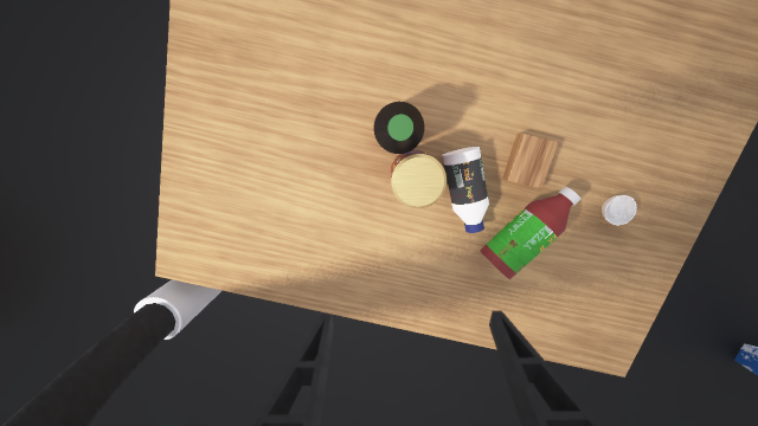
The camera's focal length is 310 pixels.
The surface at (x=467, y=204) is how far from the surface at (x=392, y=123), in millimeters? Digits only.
187

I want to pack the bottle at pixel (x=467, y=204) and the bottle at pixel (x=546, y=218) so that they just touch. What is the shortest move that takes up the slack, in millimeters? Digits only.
25

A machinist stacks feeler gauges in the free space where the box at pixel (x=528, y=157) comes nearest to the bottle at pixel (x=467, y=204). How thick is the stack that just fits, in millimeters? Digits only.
37

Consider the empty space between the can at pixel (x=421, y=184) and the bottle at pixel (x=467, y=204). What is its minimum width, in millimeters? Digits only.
12

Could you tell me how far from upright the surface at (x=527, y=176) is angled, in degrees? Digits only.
90

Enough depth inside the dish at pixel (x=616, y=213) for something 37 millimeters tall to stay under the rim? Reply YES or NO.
NO

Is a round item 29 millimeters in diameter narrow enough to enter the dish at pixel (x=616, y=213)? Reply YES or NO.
YES

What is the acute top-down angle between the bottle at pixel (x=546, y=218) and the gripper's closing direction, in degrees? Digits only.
46

